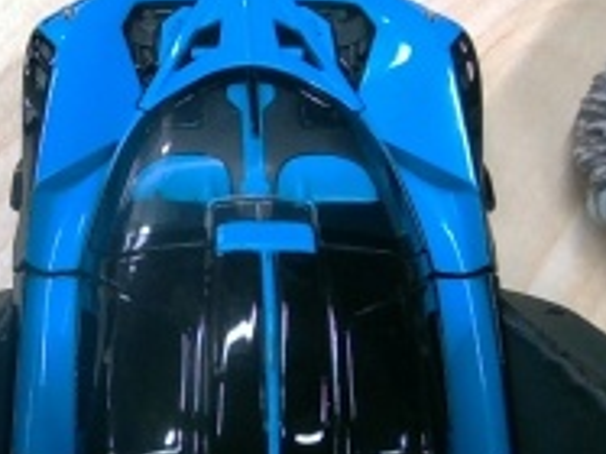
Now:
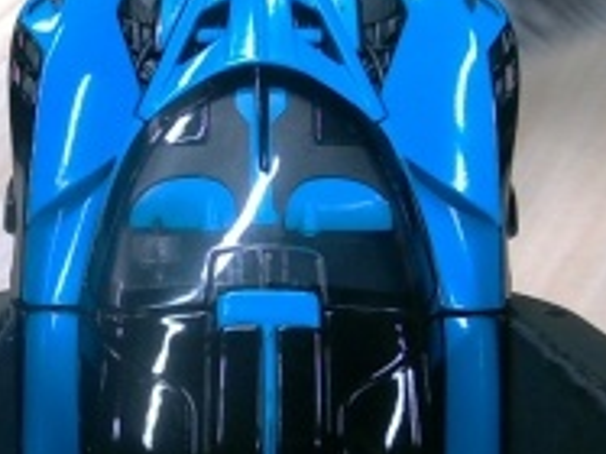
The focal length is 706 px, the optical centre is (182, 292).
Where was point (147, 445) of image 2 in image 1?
moved
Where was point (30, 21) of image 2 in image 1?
moved
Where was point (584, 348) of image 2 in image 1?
on the gripper
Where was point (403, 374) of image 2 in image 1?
moved
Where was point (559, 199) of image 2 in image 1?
out of view
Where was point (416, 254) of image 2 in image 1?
moved
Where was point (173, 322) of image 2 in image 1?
moved
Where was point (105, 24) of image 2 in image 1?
moved
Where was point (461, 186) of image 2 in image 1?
moved
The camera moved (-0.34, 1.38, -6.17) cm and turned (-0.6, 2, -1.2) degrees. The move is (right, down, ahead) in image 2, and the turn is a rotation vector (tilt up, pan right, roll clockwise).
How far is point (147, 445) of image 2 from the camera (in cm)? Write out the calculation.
Same point in image 1: it moved, so can't triangulate
Depth by eye: about 7.5 cm
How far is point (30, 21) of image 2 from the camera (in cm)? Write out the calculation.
Same point in image 1: it moved, so can't triangulate
Depth by eye: about 8.6 cm
